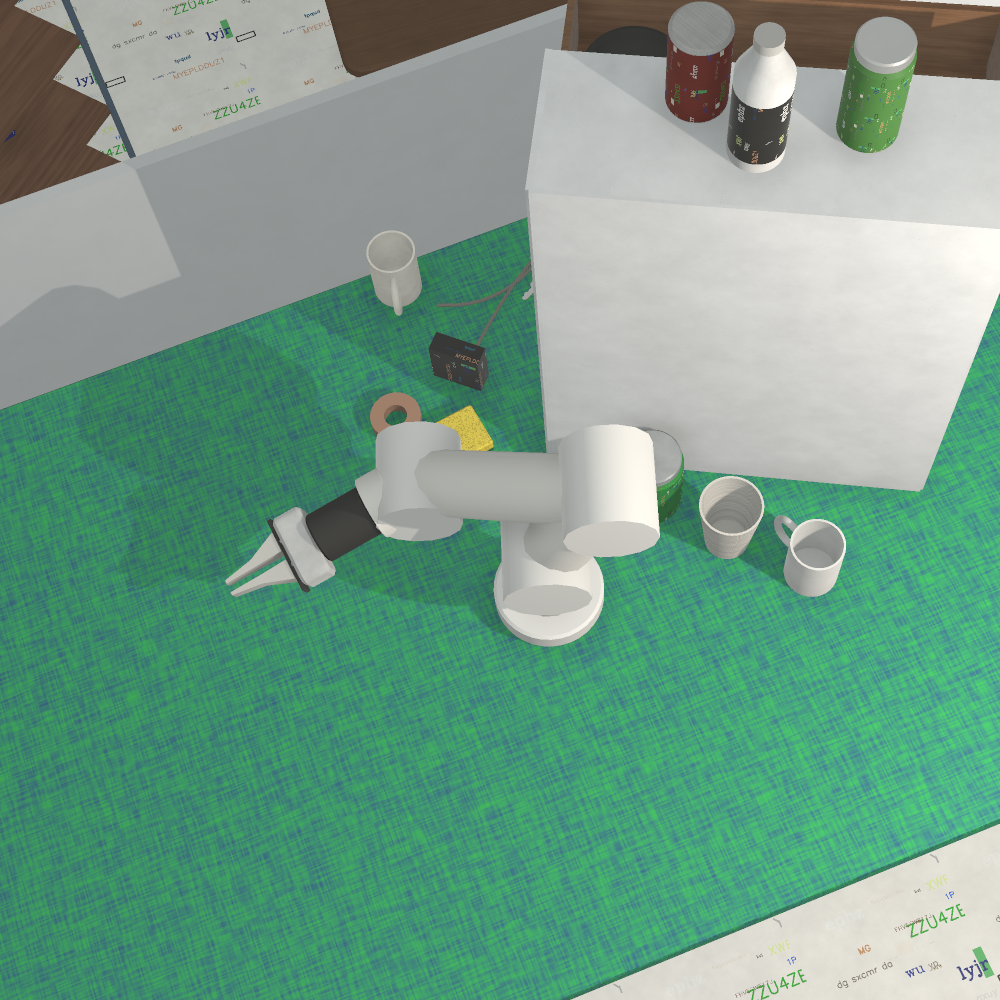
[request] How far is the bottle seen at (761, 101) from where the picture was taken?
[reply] Roughly 176 cm
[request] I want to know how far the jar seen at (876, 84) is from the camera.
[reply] Roughly 176 cm
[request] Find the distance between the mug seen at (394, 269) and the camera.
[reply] Roughly 261 cm
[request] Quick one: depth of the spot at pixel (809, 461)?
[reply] Roughly 239 cm
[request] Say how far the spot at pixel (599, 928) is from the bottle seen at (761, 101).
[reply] Roughly 103 cm
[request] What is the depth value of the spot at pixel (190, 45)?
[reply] Roughly 392 cm
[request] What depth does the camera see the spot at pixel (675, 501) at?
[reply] Roughly 239 cm
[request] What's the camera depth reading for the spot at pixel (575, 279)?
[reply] Roughly 203 cm
